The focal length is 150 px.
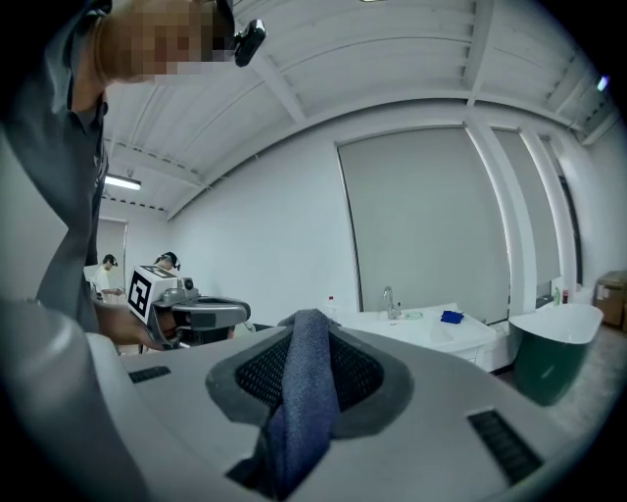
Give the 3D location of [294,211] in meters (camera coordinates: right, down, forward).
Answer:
(-0.191, -0.406, 1.420)

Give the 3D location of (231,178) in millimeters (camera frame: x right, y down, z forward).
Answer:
(-1202, -1078, 1879)

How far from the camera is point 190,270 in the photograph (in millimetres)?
2143

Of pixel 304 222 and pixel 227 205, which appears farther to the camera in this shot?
pixel 227 205

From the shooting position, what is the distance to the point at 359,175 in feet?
4.483

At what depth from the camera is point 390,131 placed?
1.245 m

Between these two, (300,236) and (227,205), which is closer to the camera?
(300,236)

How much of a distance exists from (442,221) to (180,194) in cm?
402.8

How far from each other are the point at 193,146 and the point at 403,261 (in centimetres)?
275.5

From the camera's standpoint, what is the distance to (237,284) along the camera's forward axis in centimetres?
164.5

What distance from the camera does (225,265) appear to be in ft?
5.753

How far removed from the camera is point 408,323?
84.0 centimetres

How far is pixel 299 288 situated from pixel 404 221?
1131 millimetres

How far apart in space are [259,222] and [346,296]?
119.9 cm

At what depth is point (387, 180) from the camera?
126.1cm

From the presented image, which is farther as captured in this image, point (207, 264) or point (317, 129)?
point (207, 264)

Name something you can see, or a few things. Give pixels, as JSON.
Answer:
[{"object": "cloth", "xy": [303, 393]}]

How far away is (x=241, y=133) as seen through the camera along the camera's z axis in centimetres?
141.1
